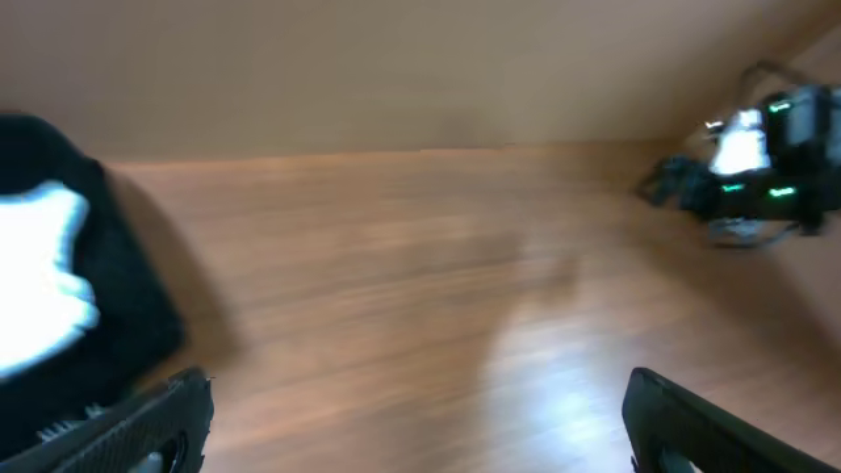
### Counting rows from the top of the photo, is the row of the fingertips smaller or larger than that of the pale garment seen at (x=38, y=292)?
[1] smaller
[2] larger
[2]

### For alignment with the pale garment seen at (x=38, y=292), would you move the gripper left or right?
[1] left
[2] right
[1]

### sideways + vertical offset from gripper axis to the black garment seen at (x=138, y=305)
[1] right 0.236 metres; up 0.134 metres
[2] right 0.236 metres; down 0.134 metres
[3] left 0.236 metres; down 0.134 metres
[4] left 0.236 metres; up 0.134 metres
[3]

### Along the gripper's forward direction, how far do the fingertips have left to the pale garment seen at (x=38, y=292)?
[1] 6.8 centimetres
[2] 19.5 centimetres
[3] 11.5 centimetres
[2]

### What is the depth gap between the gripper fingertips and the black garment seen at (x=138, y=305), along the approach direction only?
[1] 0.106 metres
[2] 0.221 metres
[2]

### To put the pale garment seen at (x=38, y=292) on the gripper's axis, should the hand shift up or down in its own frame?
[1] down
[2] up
[1]

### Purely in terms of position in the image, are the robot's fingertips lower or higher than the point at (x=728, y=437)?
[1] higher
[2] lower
[1]

